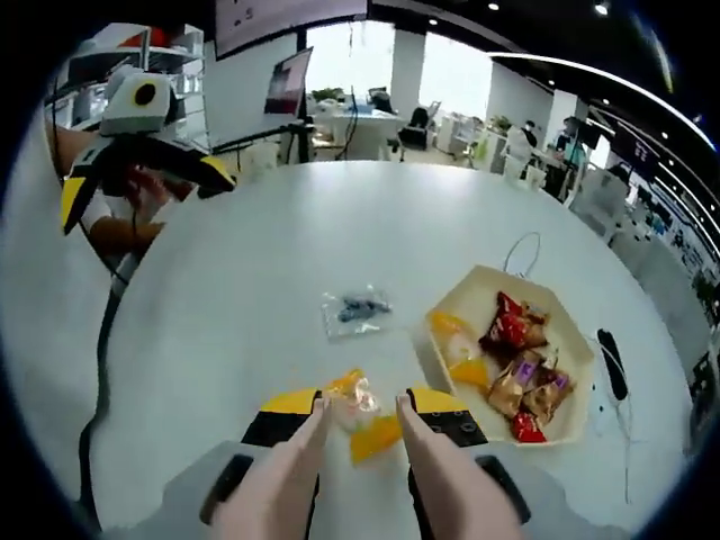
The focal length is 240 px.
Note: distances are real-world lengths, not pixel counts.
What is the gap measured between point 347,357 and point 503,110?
20.130 feet

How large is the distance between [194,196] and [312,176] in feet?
0.960

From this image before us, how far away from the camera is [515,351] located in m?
0.186

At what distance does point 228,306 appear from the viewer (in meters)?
0.229

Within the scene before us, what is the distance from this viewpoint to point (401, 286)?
27.1 centimetres

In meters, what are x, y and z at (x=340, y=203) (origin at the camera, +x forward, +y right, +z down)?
(0.408, -0.043, -0.136)

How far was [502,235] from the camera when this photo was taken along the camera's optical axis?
0.382 m

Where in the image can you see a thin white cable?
(538,248)

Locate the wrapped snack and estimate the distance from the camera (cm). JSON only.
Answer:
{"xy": [362, 419], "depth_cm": 14.6}

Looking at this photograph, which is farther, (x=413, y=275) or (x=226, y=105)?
(x=226, y=105)

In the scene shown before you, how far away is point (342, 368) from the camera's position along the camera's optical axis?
0.195m

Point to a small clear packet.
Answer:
(354,309)

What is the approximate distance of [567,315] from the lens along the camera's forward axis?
21.0 cm

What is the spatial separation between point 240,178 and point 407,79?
4.783m

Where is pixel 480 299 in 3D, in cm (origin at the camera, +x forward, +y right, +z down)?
(25.6, 13.7, 2.4)

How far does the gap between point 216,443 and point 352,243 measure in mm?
283

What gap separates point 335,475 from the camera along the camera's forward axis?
0.129 metres

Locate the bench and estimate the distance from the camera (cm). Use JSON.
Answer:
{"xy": [280, 242], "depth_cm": 31.4}

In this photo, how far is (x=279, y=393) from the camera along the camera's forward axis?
0.564ft

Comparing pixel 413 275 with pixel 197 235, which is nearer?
pixel 413 275

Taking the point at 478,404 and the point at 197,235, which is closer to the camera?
the point at 478,404
